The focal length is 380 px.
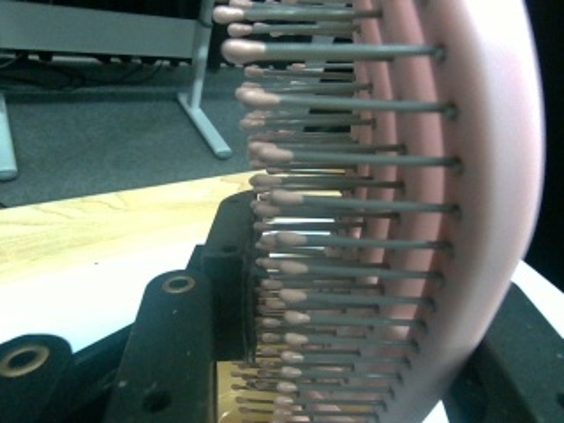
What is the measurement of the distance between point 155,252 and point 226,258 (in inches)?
9.13

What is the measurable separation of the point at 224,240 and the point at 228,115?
5.881ft

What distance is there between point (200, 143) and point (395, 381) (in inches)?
61.44

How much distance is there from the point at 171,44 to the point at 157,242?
143.4 centimetres

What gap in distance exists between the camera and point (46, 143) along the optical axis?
131.1 centimetres

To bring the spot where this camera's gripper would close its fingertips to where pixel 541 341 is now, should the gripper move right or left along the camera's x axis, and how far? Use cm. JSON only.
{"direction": "right", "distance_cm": 3.4}

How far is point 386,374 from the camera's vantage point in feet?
0.242

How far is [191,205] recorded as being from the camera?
0.373 meters

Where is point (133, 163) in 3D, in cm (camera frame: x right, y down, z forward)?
(-53.2, -17.3, 135.5)

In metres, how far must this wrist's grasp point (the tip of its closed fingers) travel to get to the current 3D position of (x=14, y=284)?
0.224

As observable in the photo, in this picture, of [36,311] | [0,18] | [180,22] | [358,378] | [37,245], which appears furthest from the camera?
[180,22]

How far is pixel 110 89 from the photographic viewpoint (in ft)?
5.558

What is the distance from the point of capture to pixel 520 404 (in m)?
0.051

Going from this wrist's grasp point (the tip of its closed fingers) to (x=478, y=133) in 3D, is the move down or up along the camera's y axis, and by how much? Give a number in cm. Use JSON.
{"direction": "up", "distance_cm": 1.8}

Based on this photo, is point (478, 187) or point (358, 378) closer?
point (478, 187)

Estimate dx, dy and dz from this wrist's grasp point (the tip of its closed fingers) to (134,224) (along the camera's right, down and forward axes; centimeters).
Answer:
(-13.6, 0.4, 21.8)

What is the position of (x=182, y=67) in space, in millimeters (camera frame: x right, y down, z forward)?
(-534, -770, 2038)

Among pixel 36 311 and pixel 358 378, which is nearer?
pixel 358 378

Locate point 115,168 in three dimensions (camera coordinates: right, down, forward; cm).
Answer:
(-57.6, -14.9, 131.0)

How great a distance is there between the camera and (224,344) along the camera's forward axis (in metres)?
0.081

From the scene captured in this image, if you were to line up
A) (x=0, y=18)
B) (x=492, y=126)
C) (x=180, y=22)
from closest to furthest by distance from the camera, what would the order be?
(x=492, y=126) < (x=0, y=18) < (x=180, y=22)

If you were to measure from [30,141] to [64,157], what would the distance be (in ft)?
0.453

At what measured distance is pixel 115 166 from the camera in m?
1.320

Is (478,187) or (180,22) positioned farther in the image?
(180,22)

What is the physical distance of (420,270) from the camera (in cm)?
6.4

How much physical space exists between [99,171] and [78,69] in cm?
77.1

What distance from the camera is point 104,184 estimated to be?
4.069ft
